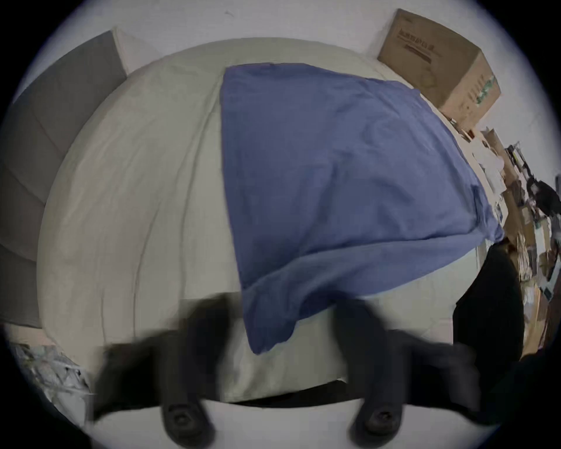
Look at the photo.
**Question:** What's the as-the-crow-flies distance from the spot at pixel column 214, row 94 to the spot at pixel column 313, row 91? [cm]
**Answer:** 15.6 cm

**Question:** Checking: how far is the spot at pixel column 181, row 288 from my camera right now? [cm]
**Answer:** 11.1 cm

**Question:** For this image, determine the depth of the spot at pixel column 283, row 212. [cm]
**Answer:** 13.5 cm

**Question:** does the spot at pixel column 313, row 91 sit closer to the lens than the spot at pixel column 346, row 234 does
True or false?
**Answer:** False

